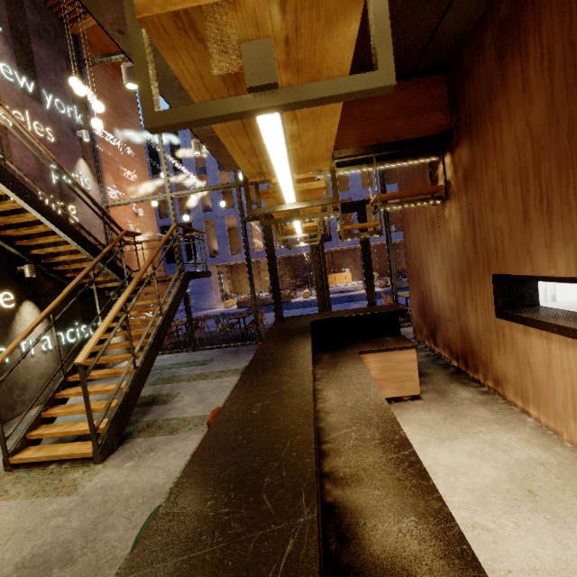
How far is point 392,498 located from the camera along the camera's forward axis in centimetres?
151

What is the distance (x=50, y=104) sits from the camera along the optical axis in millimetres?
6996

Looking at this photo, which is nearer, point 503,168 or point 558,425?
point 558,425

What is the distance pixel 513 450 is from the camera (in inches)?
112

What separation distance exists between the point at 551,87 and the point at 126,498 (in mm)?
5519

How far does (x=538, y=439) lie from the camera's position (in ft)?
9.65

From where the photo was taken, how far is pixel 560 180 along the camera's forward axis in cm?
256

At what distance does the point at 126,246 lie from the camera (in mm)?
9281

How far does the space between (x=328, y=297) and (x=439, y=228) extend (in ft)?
12.4

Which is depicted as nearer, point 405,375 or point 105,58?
point 405,375

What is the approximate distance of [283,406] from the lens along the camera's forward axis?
1823 mm

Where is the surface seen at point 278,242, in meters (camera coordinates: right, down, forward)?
(-1.15, -5.05, 32.03)

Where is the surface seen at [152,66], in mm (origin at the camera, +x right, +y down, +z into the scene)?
(-278, -455, 591)

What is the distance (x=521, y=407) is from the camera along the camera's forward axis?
11.3ft

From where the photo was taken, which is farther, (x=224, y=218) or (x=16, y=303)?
(x=224, y=218)

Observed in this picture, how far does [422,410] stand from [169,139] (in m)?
30.3

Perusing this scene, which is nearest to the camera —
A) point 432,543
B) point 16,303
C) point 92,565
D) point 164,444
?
point 432,543

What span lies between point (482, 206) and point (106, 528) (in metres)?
5.31

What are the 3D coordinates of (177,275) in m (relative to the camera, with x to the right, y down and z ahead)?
(-2.40, -0.28, 6.21)

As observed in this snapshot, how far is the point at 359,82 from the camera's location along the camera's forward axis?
0.55m

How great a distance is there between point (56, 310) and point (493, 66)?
28.4ft

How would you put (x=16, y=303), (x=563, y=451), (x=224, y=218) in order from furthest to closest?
(x=224, y=218) > (x=16, y=303) > (x=563, y=451)

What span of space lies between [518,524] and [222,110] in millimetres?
3138
